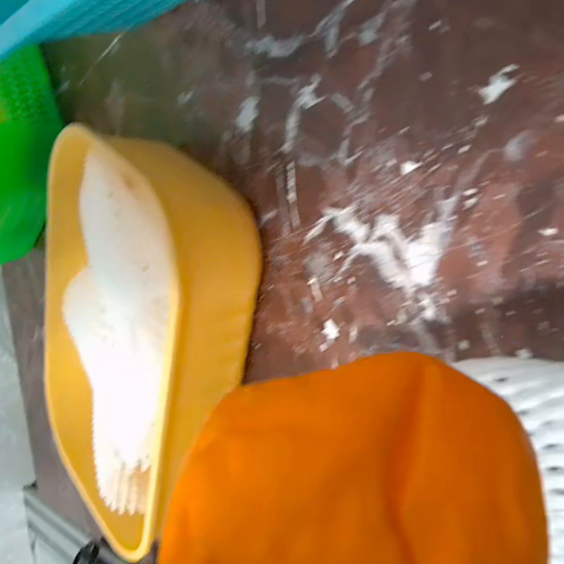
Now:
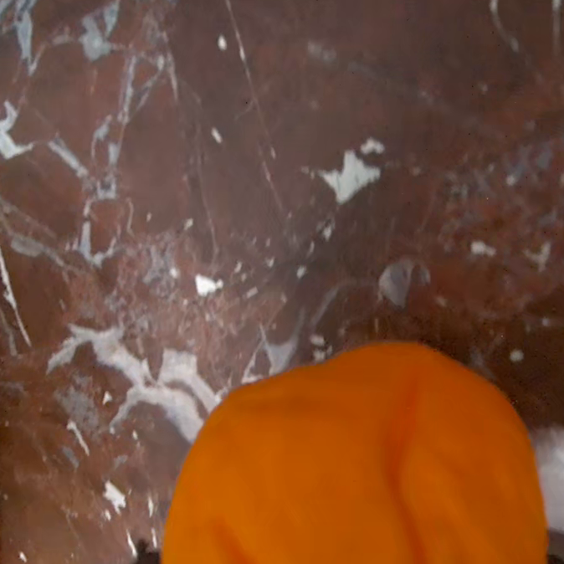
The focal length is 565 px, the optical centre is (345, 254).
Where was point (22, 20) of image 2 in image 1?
[331, 29]
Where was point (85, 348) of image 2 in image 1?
[331, 222]
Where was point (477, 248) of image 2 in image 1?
[562, 117]
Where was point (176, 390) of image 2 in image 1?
[381, 242]
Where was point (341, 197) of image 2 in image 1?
[489, 101]
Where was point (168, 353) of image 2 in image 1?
[381, 217]
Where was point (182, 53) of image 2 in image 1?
[413, 34]
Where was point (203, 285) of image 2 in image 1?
[407, 167]
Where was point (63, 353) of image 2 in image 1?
[316, 228]
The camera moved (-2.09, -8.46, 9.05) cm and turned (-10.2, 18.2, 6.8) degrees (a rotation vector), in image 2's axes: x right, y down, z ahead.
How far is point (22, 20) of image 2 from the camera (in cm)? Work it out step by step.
In image 1: (331, 29)
Lens distortion: small, but non-square pixels can throw off triangulation
Depth ~ 14.0 cm
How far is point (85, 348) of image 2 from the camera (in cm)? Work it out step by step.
In image 1: (331, 222)
Lens distortion: small, but non-square pixels can throw off triangulation
Depth ~ 17.2 cm
